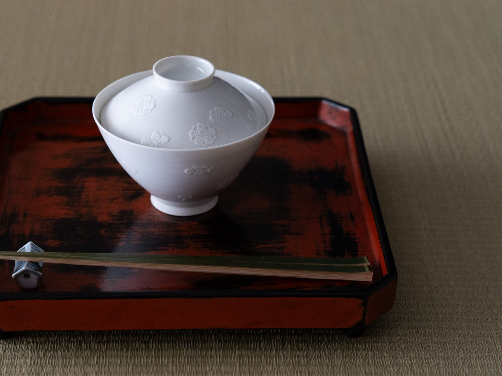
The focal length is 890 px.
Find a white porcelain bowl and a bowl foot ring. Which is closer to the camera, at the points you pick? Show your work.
White porcelain bowl: pixel (193, 159), depth ≈ 57.5 cm
Bowl foot ring: pixel (183, 206), depth ≈ 64.0 cm
Comparison: 57.5 < 64.0
Closer to the camera: white porcelain bowl
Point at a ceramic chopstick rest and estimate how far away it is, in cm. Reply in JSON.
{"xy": [28, 268], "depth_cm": 56.7}
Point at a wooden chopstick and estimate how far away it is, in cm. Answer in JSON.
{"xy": [209, 264], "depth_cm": 58.0}
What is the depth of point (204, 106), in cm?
58.6
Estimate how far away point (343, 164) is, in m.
0.699
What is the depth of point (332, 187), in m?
0.674
